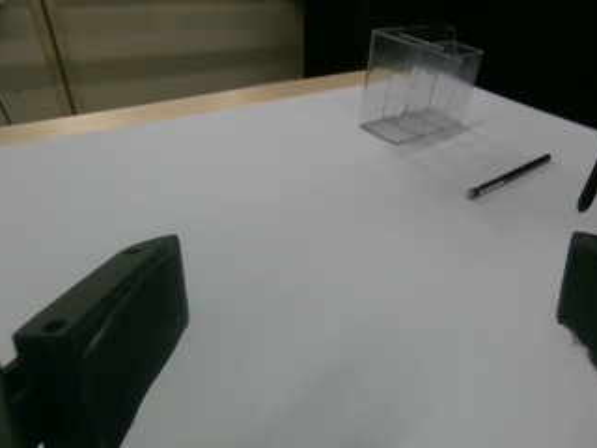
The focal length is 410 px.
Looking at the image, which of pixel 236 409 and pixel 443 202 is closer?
pixel 236 409

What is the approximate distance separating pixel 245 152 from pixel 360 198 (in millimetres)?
122

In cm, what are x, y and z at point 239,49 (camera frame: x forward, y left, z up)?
(162.8, 23.0, 69.2)

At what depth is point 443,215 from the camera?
1.035 ft

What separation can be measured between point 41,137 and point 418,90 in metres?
0.379

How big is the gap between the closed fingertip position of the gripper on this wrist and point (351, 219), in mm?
193

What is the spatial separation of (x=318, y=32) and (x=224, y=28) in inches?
16.79

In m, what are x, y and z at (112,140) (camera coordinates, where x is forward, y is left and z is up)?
(0.379, 0.166, 0.075)

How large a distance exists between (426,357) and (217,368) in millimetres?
106

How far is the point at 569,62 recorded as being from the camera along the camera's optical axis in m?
0.695

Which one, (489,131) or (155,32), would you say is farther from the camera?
(155,32)

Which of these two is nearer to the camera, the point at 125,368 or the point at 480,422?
the point at 125,368

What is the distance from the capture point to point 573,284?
84 millimetres

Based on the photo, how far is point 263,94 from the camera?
22.85 inches

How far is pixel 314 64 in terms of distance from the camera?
1.385 m

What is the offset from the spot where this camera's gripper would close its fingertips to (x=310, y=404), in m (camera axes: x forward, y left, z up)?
(0.073, 0.013, -0.075)

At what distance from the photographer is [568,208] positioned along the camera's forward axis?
336mm

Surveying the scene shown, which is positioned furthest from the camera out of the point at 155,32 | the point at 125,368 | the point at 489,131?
the point at 155,32

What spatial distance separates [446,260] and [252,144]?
0.705 feet

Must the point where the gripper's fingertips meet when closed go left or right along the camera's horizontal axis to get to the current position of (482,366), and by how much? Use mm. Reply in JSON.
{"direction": "right", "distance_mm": 77}

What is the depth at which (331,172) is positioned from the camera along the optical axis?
35.9 cm

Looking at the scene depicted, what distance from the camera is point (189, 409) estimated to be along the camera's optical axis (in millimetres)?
181

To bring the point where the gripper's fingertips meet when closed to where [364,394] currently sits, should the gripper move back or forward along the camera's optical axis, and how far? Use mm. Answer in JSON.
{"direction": "forward", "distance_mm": 77}

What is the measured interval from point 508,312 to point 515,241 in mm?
79

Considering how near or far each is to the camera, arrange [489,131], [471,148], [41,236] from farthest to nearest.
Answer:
[489,131]
[471,148]
[41,236]

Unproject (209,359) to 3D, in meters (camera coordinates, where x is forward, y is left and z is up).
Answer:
(0.202, 0.043, -0.066)

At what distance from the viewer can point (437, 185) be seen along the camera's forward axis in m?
0.353
